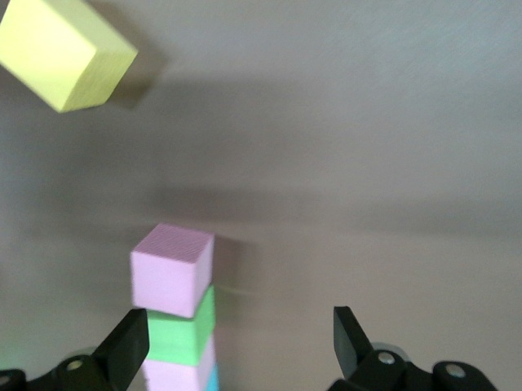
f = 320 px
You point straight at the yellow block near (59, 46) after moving 0.130 m to the left and 0.157 m up.
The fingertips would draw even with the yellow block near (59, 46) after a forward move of 0.074 m.
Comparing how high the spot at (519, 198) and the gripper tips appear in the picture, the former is higher.
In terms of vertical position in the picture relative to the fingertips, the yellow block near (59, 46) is further up.
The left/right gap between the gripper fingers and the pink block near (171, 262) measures 0.068 m to the left.
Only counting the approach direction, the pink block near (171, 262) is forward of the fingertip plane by 0.111 m.
